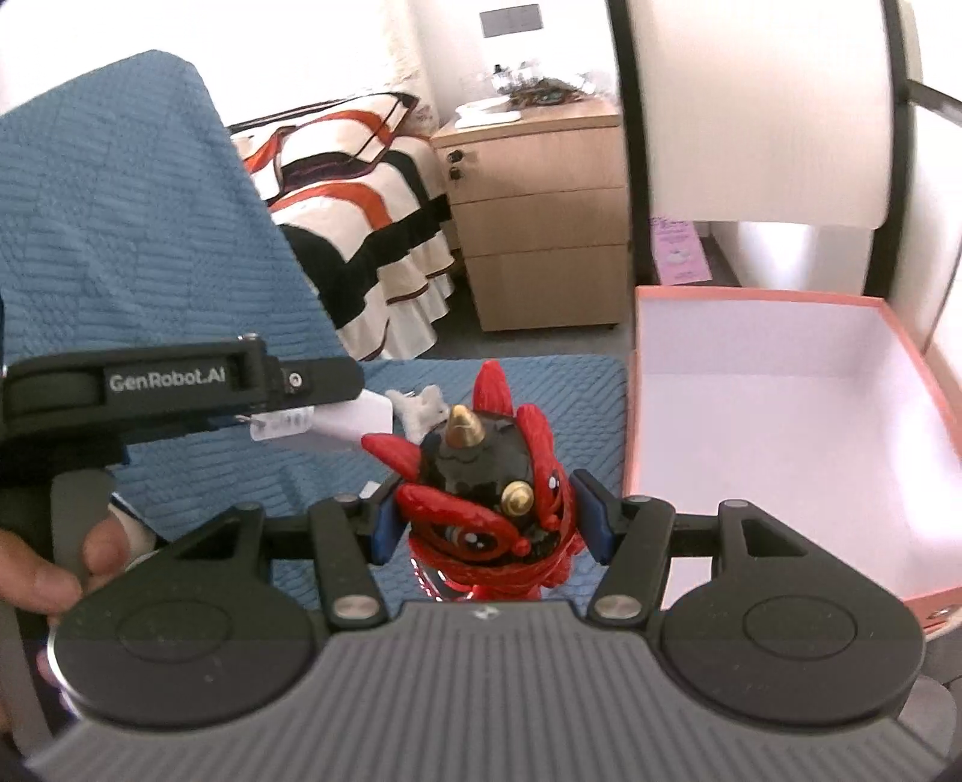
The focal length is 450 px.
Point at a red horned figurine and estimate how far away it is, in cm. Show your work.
Pixel: (486, 500)
Edge pixels: (410, 523), (556, 461)
Size in pixels = √((556 − 410)² + (523 − 461)²) = 159 px
Actual size ≈ 4.2 cm
Distance = focal length × actual size ÷ size in pixels = 450 × 4.2 ÷ 159 = 11.9 cm
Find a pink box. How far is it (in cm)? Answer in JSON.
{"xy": [803, 405], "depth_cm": 41.7}
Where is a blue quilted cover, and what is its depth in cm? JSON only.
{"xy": [138, 231], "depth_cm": 31.4}
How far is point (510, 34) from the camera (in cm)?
102.4
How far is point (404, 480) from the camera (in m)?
0.118
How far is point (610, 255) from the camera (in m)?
1.035
